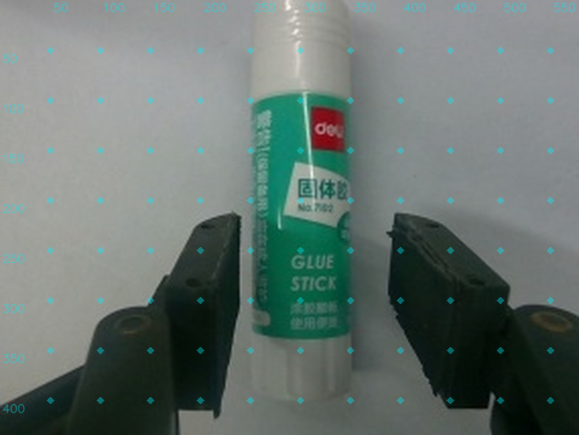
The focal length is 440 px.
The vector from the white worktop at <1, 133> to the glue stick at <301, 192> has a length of 4 inches.
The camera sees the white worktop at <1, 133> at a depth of 6 inches.
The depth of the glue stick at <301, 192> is 4 inches.
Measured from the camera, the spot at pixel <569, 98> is 5 inches away.
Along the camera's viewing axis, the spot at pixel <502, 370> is 3 inches out.
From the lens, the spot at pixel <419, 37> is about 5 inches away.
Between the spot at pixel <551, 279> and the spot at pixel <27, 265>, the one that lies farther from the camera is the spot at pixel <27, 265>.
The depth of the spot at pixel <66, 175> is 6 inches.
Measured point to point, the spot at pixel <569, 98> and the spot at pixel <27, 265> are 7 inches apart.
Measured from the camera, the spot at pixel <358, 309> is 5 inches away.
